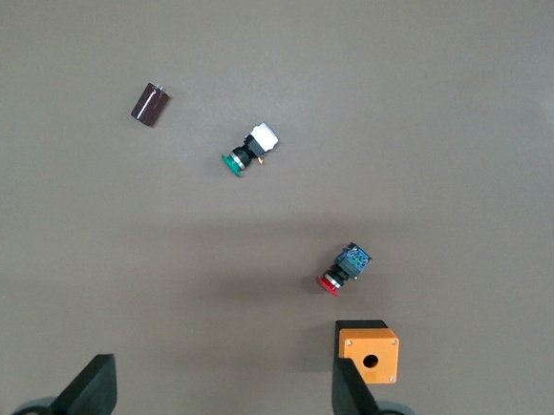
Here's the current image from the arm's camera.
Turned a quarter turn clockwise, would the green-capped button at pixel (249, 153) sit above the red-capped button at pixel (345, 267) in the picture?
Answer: Yes
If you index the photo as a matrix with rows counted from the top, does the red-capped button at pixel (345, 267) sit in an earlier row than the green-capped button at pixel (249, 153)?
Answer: No
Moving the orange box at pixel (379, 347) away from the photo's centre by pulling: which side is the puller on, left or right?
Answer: Right
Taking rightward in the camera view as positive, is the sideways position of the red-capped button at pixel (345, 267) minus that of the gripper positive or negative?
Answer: Positive
